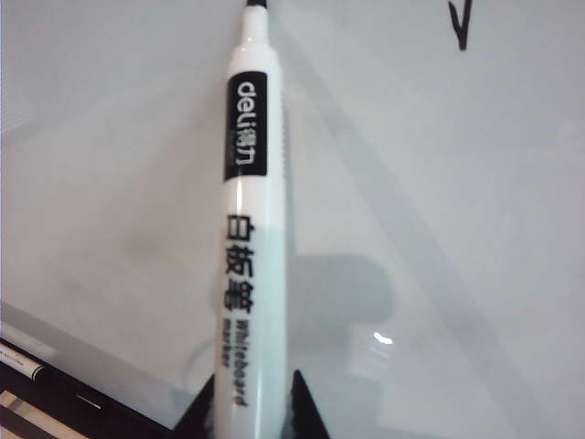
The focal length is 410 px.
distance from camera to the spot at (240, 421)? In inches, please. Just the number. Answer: 3.1
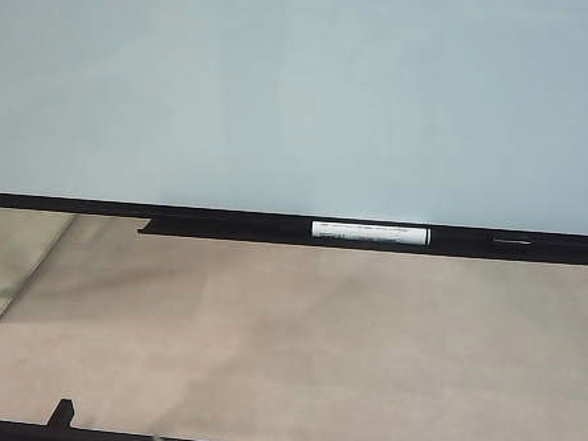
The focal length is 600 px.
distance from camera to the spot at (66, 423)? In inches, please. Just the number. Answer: 44.8
